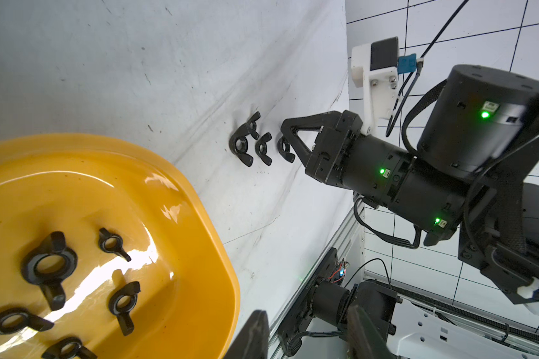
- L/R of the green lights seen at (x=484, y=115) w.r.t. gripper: Right.
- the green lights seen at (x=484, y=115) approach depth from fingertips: 8.1 cm.
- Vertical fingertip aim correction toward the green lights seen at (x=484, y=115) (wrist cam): Up.
